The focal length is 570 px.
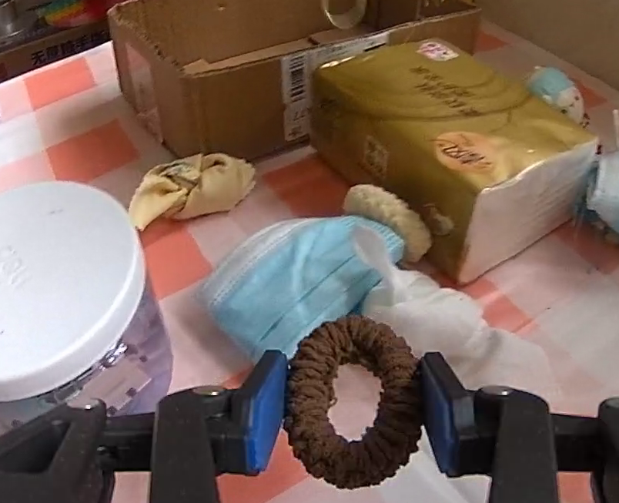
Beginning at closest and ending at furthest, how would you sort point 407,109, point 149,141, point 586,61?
point 407,109 → point 149,141 → point 586,61

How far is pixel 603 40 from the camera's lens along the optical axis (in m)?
0.41

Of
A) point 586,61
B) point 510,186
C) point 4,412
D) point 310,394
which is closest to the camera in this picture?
point 310,394

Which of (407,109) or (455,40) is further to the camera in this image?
(455,40)

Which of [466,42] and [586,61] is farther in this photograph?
[586,61]

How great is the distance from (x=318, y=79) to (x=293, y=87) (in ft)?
0.06

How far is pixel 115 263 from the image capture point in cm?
19.4

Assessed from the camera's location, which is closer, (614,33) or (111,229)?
(111,229)

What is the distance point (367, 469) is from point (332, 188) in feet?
0.71

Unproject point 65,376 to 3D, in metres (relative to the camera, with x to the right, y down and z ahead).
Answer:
(-0.079, 0.040, 0.170)

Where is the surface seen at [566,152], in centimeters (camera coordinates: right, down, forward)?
(12.3, -4.8, 25.4)

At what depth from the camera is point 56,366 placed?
0.545ft

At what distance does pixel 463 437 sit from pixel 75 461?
0.233 feet

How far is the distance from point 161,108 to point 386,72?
0.14 metres

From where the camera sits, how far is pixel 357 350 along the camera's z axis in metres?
0.15

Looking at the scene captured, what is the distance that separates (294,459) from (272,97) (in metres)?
0.20

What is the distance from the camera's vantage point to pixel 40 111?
393mm

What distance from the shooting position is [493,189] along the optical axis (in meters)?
0.23

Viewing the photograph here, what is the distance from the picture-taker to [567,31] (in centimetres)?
43.9

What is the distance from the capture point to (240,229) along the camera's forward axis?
30.2 cm

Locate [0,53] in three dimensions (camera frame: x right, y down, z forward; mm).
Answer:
(-574, -353, 897)

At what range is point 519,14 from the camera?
47.5 centimetres

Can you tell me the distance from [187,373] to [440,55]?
22.4cm
